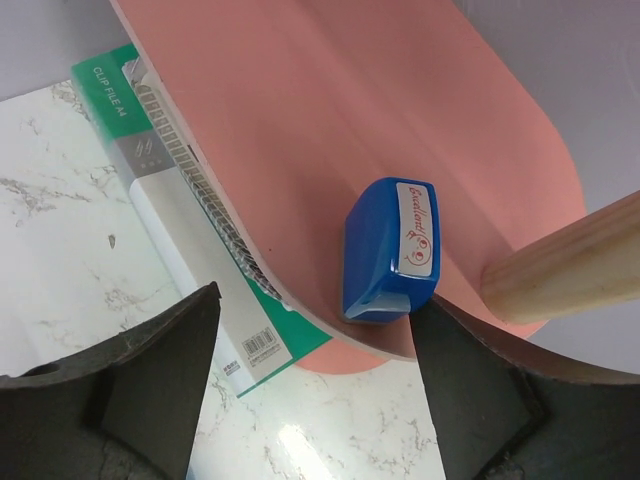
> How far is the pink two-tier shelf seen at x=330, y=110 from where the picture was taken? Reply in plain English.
I'd say 7.4 inches.
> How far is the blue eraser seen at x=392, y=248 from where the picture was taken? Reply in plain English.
I'd say 4.5 inches.
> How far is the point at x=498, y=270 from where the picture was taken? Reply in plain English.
I'd say 6.3 inches.
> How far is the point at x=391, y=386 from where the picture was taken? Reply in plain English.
I'd say 13.4 inches.
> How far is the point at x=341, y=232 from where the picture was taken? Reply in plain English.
I'd say 6.5 inches.
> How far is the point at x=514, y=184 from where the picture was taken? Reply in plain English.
I'd say 7.6 inches.
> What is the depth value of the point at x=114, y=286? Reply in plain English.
I'd estimate 12.8 inches.
